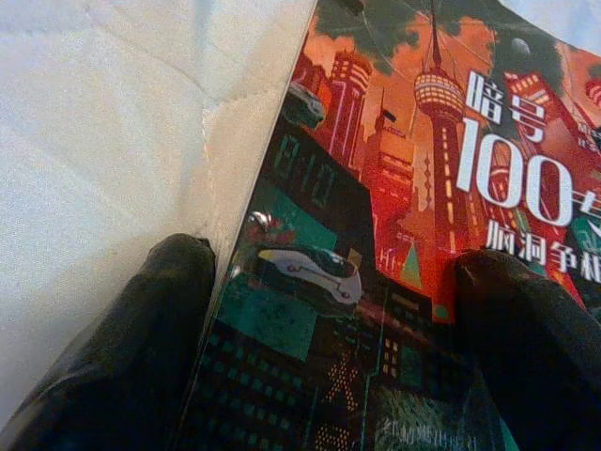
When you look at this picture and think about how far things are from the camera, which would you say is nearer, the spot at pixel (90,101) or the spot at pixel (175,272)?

The spot at pixel (175,272)

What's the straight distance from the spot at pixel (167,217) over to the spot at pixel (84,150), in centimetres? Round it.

3 centimetres

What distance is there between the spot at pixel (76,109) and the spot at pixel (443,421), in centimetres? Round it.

12 centimetres

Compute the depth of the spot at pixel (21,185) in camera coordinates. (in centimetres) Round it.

9 centimetres

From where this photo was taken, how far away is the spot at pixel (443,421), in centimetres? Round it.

9 centimetres

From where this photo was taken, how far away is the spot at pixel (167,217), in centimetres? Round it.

10 centimetres

